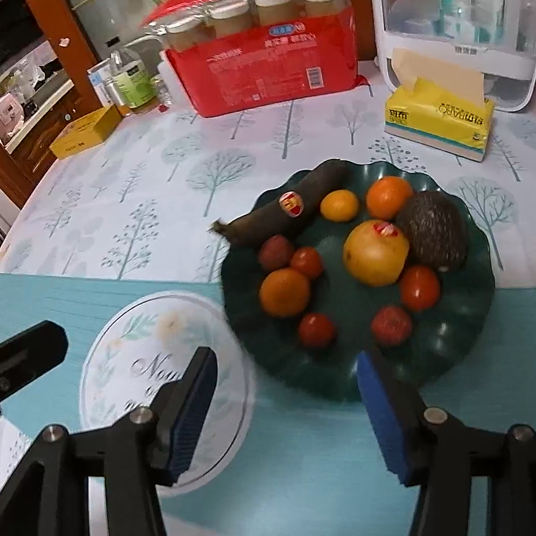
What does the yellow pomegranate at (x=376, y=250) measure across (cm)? 4.8
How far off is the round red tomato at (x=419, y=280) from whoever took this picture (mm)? 230
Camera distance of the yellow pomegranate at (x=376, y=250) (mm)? 225
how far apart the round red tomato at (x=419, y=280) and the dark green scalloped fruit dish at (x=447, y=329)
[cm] 4.5
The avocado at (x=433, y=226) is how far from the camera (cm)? 22.8
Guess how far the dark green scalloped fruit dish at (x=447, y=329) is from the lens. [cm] 21.6
